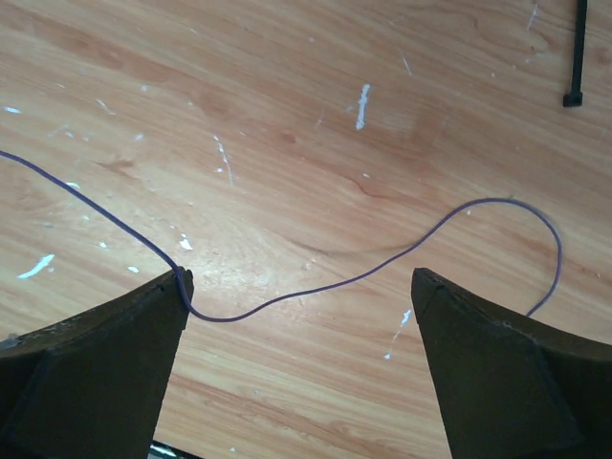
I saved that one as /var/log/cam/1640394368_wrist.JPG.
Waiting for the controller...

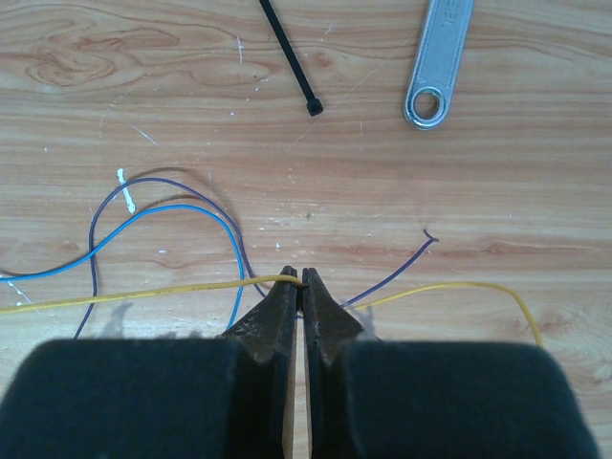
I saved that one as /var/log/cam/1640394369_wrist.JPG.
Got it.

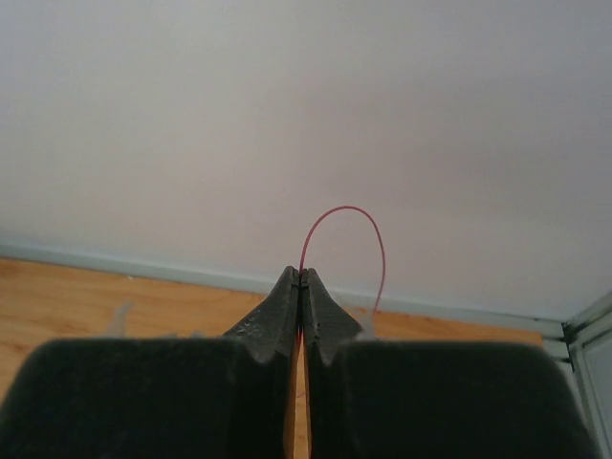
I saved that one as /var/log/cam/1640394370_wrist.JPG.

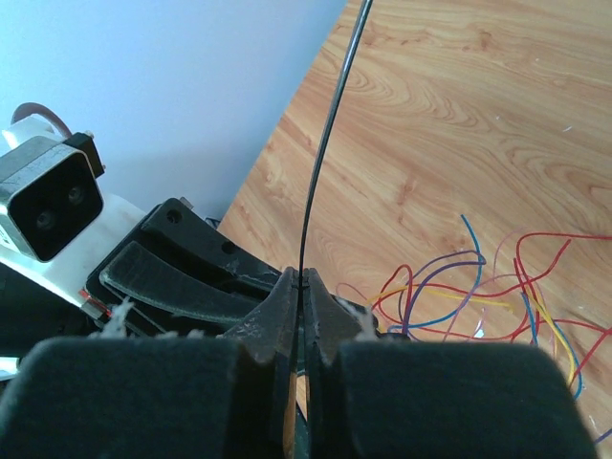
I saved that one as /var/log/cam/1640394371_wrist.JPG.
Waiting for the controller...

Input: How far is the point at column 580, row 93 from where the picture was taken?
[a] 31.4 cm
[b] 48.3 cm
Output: [a] 31.4 cm
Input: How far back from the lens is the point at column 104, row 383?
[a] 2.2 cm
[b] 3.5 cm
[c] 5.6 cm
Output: [b] 3.5 cm
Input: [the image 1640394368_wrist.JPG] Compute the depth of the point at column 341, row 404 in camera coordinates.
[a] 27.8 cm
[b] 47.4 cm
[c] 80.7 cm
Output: [a] 27.8 cm
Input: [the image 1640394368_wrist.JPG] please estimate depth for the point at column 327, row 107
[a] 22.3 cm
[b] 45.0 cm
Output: [a] 22.3 cm
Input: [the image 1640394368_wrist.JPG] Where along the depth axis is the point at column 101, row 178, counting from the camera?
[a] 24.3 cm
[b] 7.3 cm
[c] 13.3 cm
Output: [a] 24.3 cm
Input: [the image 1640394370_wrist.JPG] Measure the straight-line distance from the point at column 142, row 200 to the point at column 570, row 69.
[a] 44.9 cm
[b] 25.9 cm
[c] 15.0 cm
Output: [a] 44.9 cm
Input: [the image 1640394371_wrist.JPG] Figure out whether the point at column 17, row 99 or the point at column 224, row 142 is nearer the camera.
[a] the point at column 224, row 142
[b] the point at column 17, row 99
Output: [b] the point at column 17, row 99
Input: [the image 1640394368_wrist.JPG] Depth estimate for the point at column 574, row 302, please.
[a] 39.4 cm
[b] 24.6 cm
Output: [b] 24.6 cm
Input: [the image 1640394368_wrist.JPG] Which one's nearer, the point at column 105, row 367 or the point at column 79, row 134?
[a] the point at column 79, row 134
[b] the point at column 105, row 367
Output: [b] the point at column 105, row 367
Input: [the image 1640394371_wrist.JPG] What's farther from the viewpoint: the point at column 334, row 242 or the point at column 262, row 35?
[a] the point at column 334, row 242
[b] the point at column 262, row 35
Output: [b] the point at column 262, row 35
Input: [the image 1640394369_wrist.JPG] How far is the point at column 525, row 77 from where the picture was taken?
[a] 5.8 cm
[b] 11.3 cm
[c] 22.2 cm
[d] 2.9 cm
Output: [c] 22.2 cm
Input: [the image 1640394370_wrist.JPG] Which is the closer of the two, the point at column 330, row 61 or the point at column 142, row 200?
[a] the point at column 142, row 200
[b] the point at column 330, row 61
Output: [b] the point at column 330, row 61
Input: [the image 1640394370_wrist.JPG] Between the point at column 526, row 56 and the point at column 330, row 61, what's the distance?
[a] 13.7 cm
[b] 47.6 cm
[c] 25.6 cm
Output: [a] 13.7 cm
